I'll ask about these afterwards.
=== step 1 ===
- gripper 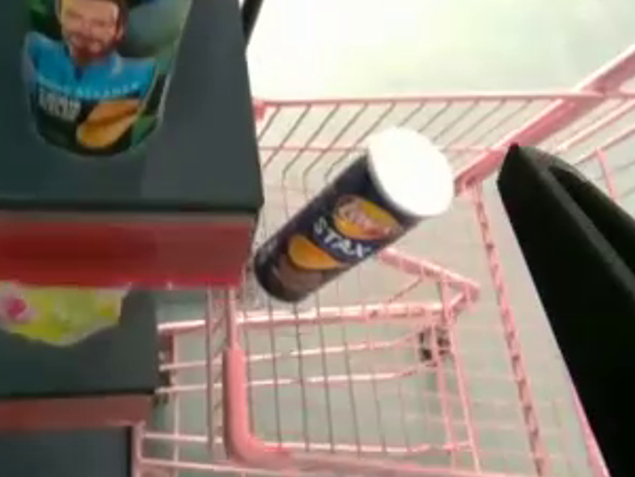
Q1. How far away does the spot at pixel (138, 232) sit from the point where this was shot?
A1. approx. 0.30 meters

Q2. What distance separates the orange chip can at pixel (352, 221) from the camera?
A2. approx. 0.54 meters

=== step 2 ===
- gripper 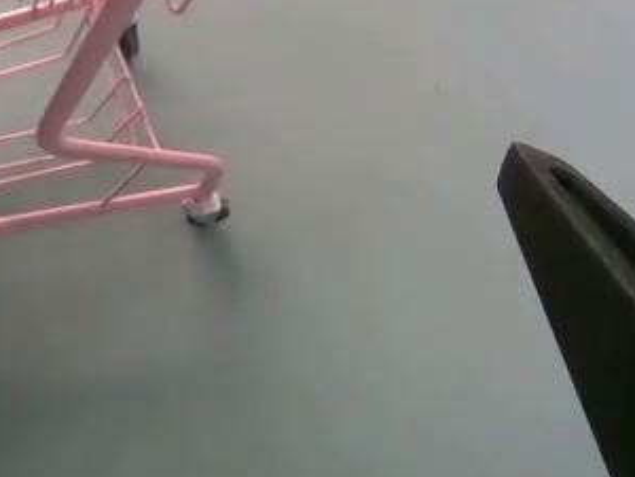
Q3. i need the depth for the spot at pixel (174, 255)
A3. approx. 1.15 meters

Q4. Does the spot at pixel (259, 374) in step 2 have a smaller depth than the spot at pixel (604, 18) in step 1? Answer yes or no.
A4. yes

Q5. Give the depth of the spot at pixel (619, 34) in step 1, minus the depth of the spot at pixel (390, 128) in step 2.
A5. 0.59 meters

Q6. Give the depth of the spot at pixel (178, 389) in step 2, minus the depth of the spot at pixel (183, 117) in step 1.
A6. 0.76 meters

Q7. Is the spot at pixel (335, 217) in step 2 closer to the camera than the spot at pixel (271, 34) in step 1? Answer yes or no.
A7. yes

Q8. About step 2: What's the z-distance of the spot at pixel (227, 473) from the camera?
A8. approx. 1.07 meters

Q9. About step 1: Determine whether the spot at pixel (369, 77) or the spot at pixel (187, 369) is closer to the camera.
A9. the spot at pixel (187, 369)

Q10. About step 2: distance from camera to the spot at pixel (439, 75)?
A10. approx. 1.53 meters

